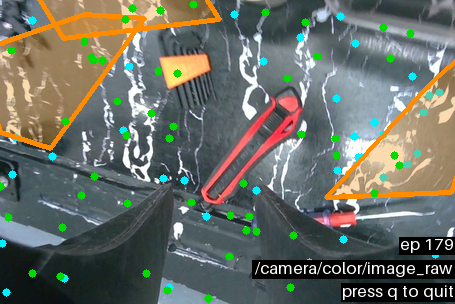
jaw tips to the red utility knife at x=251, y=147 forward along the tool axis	96 mm
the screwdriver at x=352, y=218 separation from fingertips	177 mm
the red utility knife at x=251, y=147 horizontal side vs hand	Right
